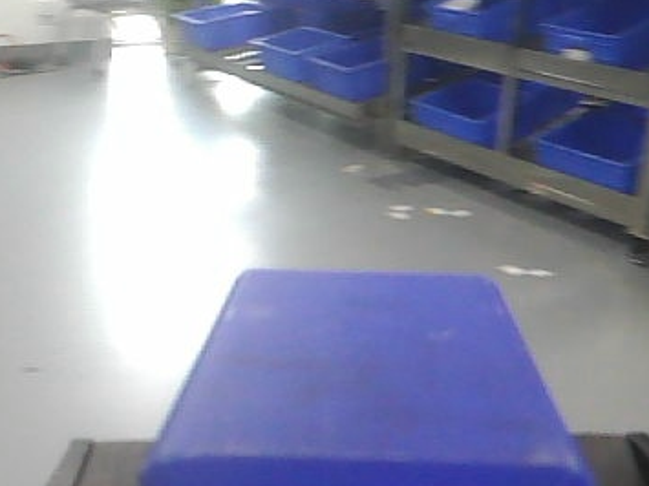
(1) distance from camera to the point at (399, 225)?
Solution: Approximately 2.93 m.
(2) distance from camera to the point at (172, 201)?
Solution: Approximately 3.21 m.
(3) distance from camera to the point at (611, 388)?
Solution: Approximately 2.07 m.
(4) distance from camera to the point at (114, 240)?
Solution: Approximately 2.88 m.
